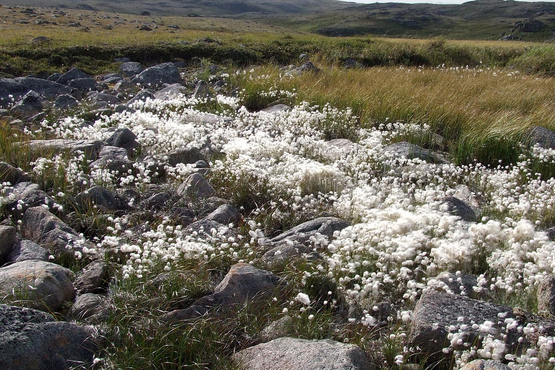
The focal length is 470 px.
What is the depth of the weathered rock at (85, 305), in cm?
423.4
